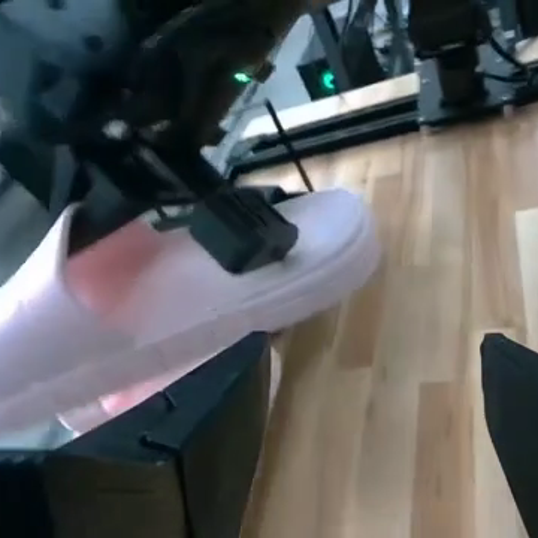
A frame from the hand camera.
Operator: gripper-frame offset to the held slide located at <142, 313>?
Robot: 0.101 meters left; 0.038 meters down; 0.107 meters forward.
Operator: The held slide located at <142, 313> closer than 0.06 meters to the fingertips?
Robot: No.
